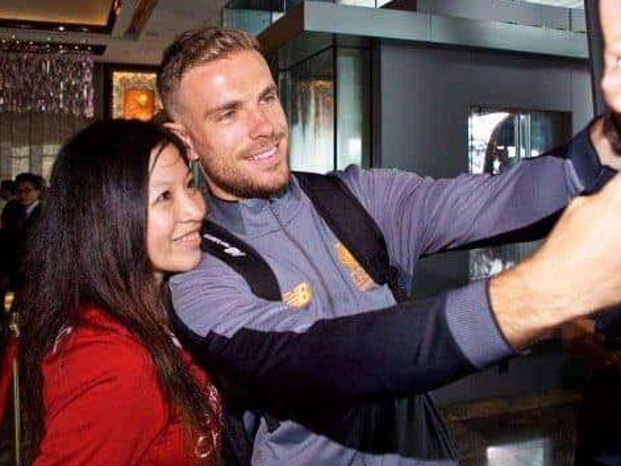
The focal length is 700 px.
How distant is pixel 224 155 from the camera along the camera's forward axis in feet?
5.53

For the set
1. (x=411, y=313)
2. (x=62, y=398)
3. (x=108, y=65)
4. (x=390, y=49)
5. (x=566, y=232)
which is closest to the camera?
(x=566, y=232)

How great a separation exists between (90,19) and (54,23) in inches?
25.3

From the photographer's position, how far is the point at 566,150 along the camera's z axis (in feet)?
4.01

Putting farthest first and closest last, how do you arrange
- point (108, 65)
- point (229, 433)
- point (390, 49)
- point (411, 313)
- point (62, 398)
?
point (108, 65) → point (390, 49) → point (229, 433) → point (62, 398) → point (411, 313)

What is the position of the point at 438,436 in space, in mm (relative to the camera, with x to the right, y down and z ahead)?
(293, 464, 1585)

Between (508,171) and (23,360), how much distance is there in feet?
4.39

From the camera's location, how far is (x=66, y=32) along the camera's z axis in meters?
13.2

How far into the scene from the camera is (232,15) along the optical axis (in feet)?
35.1

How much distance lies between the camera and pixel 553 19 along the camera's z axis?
6.05m

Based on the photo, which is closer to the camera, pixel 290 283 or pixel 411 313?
pixel 411 313

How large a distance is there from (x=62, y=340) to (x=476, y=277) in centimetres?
464

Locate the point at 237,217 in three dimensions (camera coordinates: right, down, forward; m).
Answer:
(-0.17, -0.03, 1.61)

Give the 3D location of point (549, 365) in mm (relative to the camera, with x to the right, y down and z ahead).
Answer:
(2031, 1125, 5870)

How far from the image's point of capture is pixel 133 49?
1481cm

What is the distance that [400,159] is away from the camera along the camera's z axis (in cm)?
535

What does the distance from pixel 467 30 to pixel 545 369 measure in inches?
113

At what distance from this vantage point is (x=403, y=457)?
1519 mm

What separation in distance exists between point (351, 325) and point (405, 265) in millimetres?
779

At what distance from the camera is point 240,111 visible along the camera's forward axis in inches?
65.7

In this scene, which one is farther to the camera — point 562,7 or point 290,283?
point 562,7

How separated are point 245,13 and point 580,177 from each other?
9.39m

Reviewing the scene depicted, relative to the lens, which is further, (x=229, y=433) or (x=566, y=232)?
(x=229, y=433)
